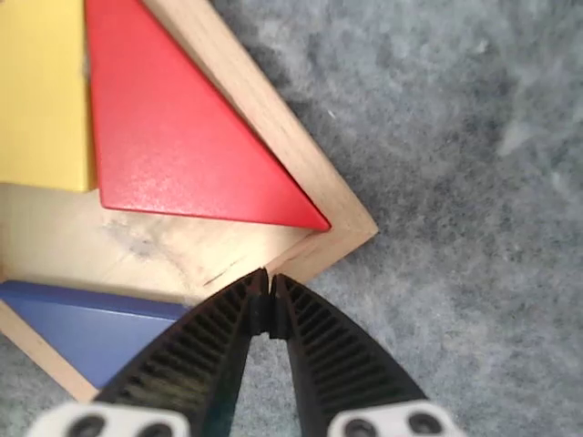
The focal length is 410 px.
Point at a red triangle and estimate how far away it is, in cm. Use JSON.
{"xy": [174, 137], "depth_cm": 11.6}
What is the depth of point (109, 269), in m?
0.141
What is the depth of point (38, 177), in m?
0.120
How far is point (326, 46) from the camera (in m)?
0.116
